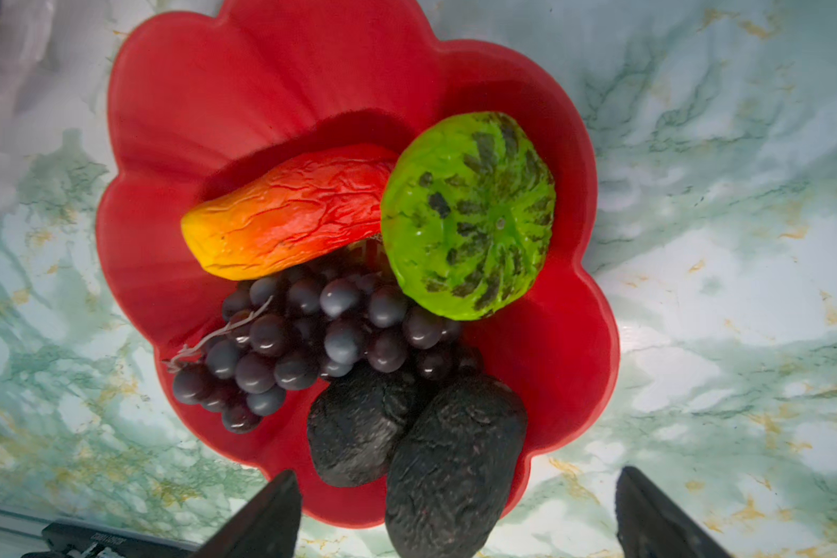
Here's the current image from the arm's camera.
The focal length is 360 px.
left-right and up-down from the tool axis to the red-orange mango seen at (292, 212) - 7 cm to the left; 5 cm up
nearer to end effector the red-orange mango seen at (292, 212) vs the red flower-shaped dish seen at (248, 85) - The red-orange mango
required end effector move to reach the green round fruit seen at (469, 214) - 1 cm to the right; 6 cm up; 5 cm forward
